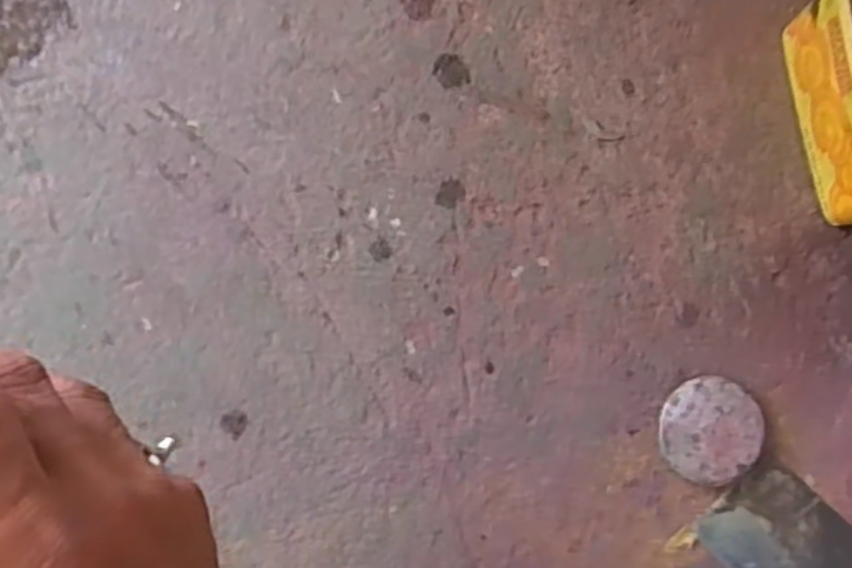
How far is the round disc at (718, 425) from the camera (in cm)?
59.5
